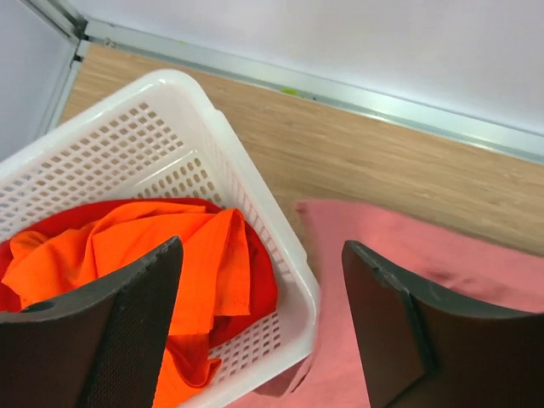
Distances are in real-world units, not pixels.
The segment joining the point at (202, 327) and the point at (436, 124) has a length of 0.317 m.
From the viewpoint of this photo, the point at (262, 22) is 0.328 m away.
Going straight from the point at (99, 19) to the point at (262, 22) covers 0.244 m.
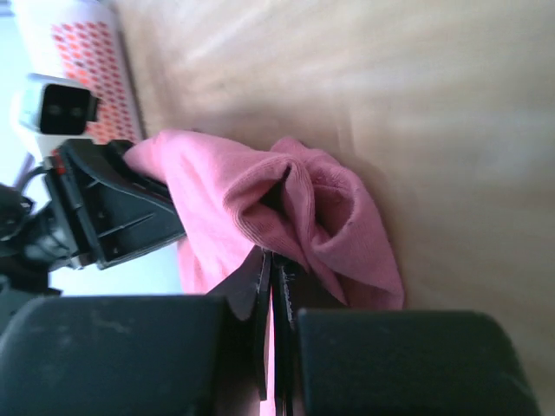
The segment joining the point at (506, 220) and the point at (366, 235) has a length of 0.039 m.
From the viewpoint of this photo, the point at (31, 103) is 0.258 m away.
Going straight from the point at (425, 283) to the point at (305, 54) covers 0.080 m.
